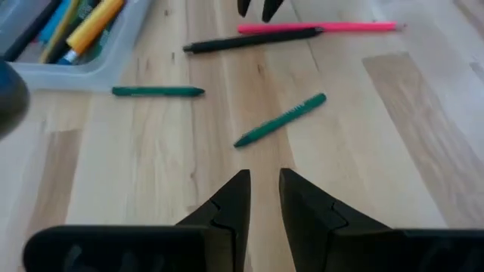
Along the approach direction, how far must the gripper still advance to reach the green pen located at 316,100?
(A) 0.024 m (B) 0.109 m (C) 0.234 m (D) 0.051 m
(B) 0.109 m
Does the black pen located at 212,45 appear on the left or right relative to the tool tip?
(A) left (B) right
(A) left
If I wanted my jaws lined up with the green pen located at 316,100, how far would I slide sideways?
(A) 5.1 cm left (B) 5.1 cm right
(B) 5.1 cm right
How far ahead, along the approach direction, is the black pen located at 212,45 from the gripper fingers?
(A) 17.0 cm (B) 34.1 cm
(A) 17.0 cm
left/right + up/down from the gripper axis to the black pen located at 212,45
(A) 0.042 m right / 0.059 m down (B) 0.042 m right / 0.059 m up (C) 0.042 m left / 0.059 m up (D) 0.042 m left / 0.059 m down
(C) 0.042 m left / 0.059 m up
